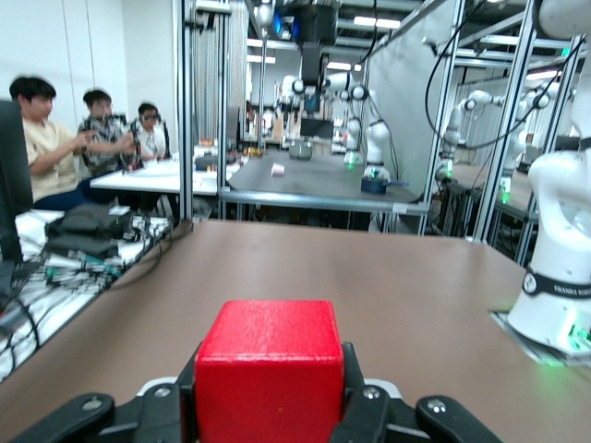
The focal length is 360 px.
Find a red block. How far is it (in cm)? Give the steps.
Position in the image: (270, 380)
Opposite edges: (195, 371), (343, 371)
Apparent span = 343 - 195 = 148 px
Actual span: about 5.2 cm
Depth = focal length * actual span / apparent span = 360 * 5.2 / 148 = 12.6 cm
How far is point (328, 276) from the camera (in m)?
1.044
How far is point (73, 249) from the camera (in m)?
1.053
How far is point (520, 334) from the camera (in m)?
0.804
